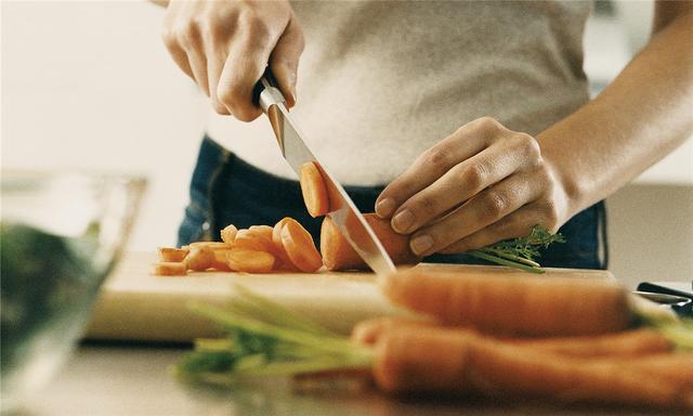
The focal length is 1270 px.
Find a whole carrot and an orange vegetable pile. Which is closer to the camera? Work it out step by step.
Whole carrot: at (546, 343), depth ≈ 64.8 cm
Orange vegetable pile: at (245, 251), depth ≈ 103.5 cm
Depths: 64.8 < 103.5
Answer: whole carrot
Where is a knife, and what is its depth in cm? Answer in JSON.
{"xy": [334, 187], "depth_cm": 99.1}
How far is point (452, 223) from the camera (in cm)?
105.9
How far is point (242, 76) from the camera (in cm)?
105.3
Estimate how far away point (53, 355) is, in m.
0.62
